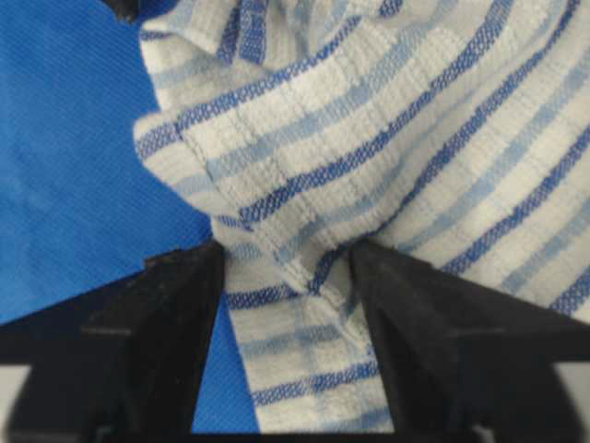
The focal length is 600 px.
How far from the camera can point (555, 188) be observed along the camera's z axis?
0.16 meters

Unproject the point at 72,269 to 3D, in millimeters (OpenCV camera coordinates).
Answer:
(-62, 11, 169)

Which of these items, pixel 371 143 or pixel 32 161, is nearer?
pixel 371 143

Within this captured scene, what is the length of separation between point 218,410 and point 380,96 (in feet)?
0.34

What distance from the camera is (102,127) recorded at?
16.6cm

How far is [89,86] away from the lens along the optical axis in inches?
6.52

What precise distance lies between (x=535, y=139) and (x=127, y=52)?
11.2 cm

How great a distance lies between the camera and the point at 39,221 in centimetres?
17.0

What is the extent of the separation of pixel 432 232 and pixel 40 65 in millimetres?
118

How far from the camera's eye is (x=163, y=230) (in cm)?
16.7

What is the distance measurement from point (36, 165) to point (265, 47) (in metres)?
0.07

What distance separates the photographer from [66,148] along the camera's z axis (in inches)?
6.60

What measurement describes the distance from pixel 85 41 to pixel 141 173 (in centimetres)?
3.9

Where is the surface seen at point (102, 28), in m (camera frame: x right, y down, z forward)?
(-0.051, -0.055, 0.163)

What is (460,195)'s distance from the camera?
160mm

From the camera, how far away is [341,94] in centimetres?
14.1

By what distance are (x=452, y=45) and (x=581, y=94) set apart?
53 millimetres

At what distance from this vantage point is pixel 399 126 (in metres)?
0.14

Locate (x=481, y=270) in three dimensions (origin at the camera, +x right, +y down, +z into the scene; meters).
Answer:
(0.051, 0.011, 0.161)
